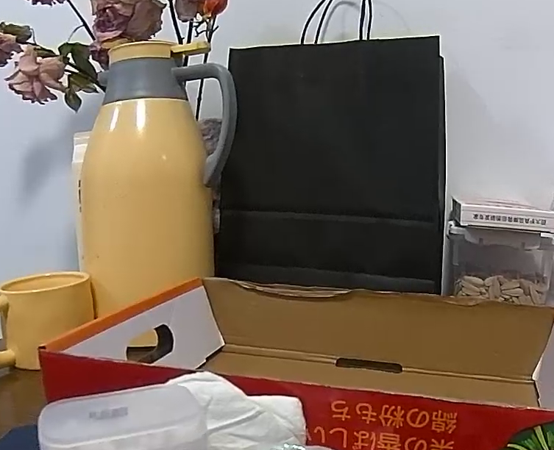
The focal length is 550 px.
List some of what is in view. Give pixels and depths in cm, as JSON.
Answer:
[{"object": "black paper bag", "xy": [331, 165], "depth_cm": 60.4}, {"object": "box", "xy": [441, 422], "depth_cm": 22.7}]

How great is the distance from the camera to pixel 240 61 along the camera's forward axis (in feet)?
2.11

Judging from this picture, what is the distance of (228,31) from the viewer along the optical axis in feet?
2.46

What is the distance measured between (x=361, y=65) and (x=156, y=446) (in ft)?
1.64

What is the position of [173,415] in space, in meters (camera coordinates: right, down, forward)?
(-0.039, 0.069, 0.189)

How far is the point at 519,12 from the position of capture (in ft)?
2.01

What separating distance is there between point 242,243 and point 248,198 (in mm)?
53

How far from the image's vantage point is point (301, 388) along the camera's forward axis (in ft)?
0.80

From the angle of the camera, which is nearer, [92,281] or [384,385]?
[384,385]

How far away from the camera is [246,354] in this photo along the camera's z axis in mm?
496

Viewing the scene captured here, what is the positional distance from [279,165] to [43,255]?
1.672 ft

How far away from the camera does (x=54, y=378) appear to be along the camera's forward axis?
293 millimetres

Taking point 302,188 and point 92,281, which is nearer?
point 92,281

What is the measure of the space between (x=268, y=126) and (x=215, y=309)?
0.23 meters

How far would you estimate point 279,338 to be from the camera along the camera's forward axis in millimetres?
492

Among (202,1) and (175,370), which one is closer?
(175,370)

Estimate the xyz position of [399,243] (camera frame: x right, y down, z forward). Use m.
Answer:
(0.130, 0.018, 0.576)

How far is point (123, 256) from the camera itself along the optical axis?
52.0cm
